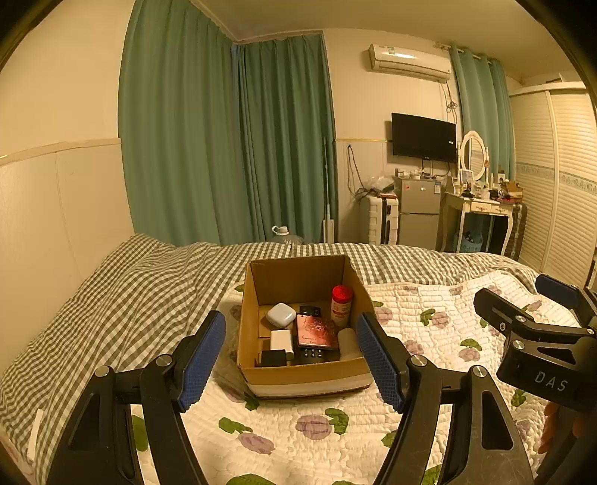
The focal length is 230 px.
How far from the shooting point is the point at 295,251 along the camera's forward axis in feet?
2.213

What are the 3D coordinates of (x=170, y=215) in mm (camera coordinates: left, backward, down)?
(695, -1217, -235)

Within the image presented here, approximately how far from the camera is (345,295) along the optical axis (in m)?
0.381

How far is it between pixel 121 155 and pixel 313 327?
99.4 centimetres

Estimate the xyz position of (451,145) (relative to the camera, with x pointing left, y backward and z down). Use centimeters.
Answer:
(-166.6, -171.6, -112.7)

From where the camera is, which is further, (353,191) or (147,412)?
(353,191)

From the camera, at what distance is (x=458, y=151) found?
5.574 ft

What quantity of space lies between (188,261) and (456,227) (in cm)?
237.7

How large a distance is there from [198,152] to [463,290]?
1621 millimetres

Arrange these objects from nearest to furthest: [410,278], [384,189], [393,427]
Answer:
[393,427], [410,278], [384,189]

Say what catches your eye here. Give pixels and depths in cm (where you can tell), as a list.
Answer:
- cardboard box (258, 310)
- red-capped bottle (341, 304): 38.2 cm
- quilted bed (410, 332): 39.1 cm

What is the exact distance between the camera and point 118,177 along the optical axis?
0.720 meters

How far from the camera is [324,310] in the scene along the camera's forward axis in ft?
1.495

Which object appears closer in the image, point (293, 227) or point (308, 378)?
point (308, 378)

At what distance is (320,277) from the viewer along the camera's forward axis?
45.9cm

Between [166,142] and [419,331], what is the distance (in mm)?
1439

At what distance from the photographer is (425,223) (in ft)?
5.924

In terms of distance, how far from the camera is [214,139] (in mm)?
1582
